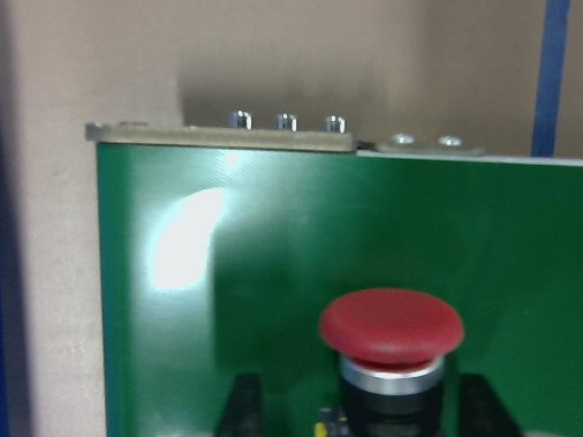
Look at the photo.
**The point at (341, 200) is how far from the point at (362, 181) in cm? Leave out the unit.**
0.8

**Calculate the distance from the point at (183, 27) to the point at (525, 362). Answer in cm. Leave out the unit.**
18.0

**Estimate depth: the point at (362, 181). Answer in cm. Leave out the unit.**
15.9

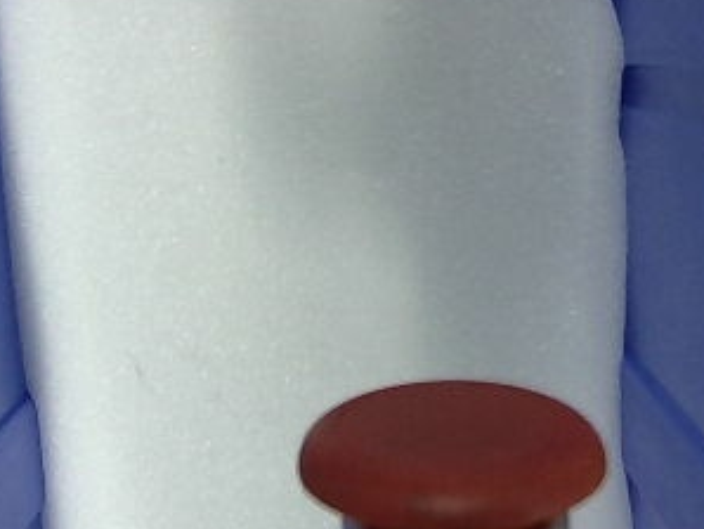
**The point at (265, 511) is how far from the point at (133, 180) in cm? Leave out the unit.**
10.2

**Calculate the distance from the point at (537, 265) to the point at (301, 249). Answer in cm. Leave out the unit.**
6.6

**Estimate depth: the point at (265, 511). Answer in cm. Leave out the unit.**
32.0

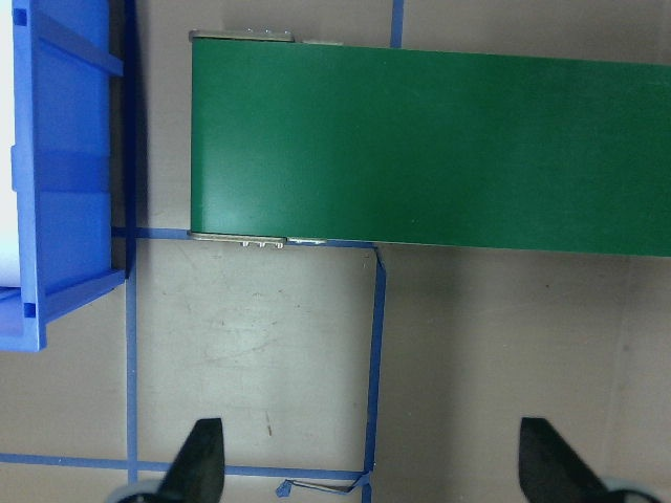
**The point at (164, 361) is how far from the point at (375, 84) in cm? Leave out the unit.**
32.5

**Calculate the distance from the point at (265, 485) to the point at (390, 173). Answer in cm. Leave out the unit.**
33.8

**Estimate depth: the point at (265, 485). Answer in cm. Leave out the unit.**
49.3

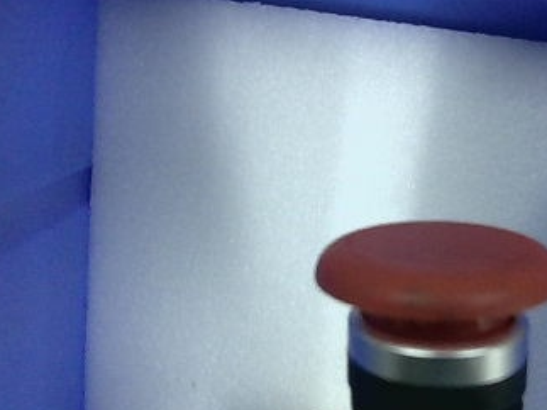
**The point at (273, 149) is how far from the point at (83, 122) in cm? Leave out the unit.**
5.6

**Calculate the distance from the point at (192, 114) to the point at (303, 58). Answer in cm. Leave out the unit.**
3.9

**Estimate depth: the point at (273, 149). Answer in cm. Leave out the unit.**
24.9

